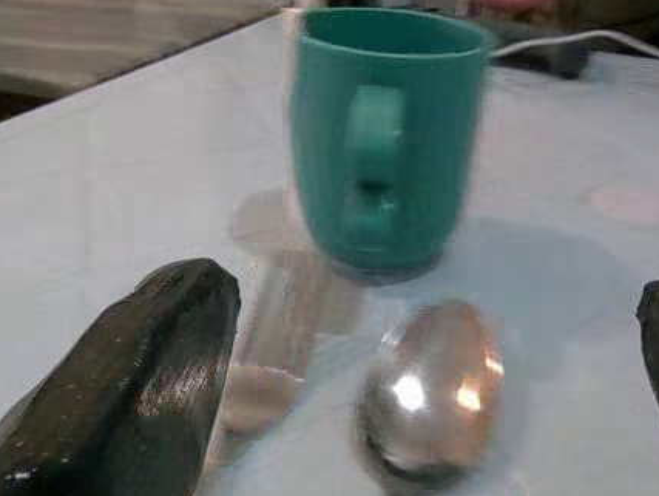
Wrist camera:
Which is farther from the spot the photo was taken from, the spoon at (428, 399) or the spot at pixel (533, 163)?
the spot at pixel (533, 163)
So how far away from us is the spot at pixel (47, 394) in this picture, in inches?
about 2.6 in
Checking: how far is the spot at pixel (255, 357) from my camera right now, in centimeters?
about 21.6 cm
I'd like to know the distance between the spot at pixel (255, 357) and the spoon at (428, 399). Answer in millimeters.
about 66 mm
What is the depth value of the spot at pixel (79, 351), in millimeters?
about 71 mm
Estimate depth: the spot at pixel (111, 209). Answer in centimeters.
about 30.9 cm
